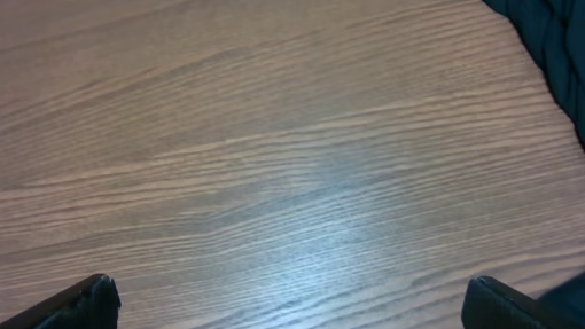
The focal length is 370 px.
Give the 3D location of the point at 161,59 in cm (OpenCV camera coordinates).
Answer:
(-15.6, -12.5, 43.8)

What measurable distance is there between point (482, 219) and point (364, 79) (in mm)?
177

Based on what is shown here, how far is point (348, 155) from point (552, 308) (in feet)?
0.648

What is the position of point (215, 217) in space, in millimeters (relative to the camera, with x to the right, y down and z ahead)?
(-71, 49, 345)

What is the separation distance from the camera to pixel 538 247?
0.984 feet

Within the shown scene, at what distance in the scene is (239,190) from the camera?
353 millimetres

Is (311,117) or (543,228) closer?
(543,228)

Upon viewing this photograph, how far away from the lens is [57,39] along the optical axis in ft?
1.562

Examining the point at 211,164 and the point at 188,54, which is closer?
the point at 211,164

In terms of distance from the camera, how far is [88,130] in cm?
40.6

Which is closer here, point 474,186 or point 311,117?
point 474,186

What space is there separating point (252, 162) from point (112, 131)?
0.538 feet

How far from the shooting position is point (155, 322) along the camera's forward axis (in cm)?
31.1

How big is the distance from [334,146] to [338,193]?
0.049 metres

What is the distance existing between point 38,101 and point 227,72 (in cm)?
23.0

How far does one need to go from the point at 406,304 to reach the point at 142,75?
0.367 metres

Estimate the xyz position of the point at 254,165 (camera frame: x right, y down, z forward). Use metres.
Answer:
(-0.037, 0.001, 0.363)

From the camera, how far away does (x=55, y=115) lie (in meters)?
0.421

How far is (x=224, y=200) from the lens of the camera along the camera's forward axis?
0.351 meters

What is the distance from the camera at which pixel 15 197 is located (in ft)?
1.247

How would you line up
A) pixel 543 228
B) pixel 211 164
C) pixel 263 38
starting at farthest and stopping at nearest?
pixel 263 38
pixel 211 164
pixel 543 228

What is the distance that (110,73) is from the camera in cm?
43.8

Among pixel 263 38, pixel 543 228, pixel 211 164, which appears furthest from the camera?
pixel 263 38
